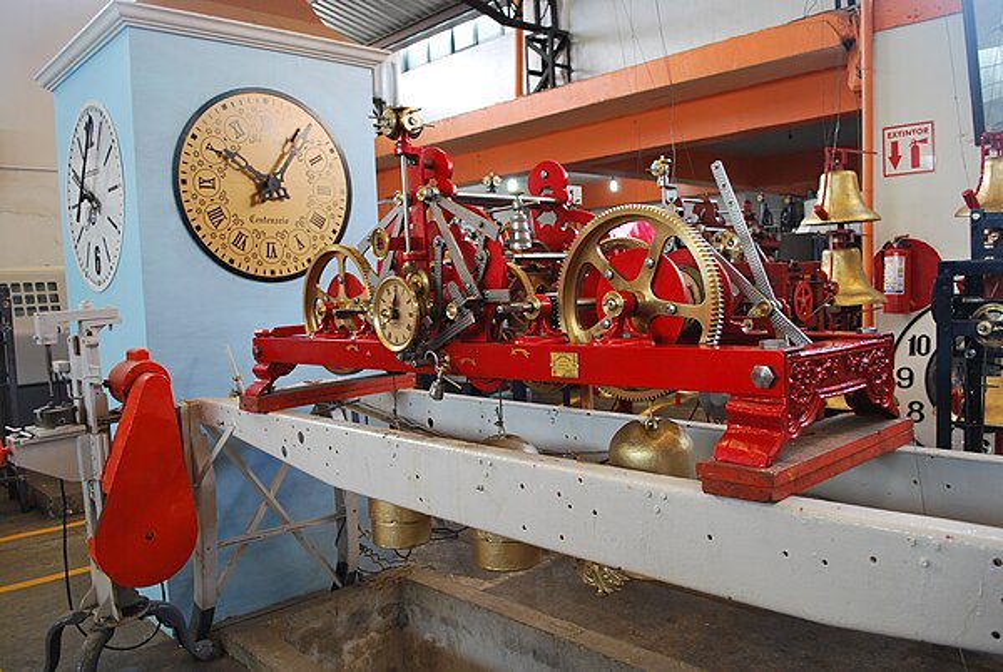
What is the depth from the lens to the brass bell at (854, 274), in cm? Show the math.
Edge pixels: (824, 251), (882, 303)
Real span across the view ~ 39.6 cm
Span in pixels = sqrt((882 - 824)**2 + (303 - 251)**2) = 78 px
Focal length ~ 790 px
Depth = focal length * real span / span in pixels = 790 * 39.6 / 78 = 401.1 cm
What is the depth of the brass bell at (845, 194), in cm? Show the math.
Edge pixels: (804, 219), (880, 218)
Real span across the view ~ 37.6 cm
Span in pixels = sqrt((880 - 804)**2 + (219 - 218)**2) = 76 px
Depth = focal length * real span / span in pixels = 790 * 37.6 / 76 = 390.8 cm
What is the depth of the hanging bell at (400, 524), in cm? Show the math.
Edge pixels: (370, 524), (432, 524)
Real span across the view ~ 20.5 cm
Span in pixels = 432 - 370 = 62 px
Depth = focal length * real span / span in pixels = 790 * 20.5 / 62 = 261.2 cm
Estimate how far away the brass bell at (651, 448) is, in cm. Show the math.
Edge pixels: (609, 442), (694, 456)
Real span across the view ~ 21.6 cm
Span in pixels = sqrt((694 - 609)**2 + (456 - 442)**2) = 86 px
Depth = focal length * real span / span in pixels = 790 * 21.6 / 86 = 198.4 cm
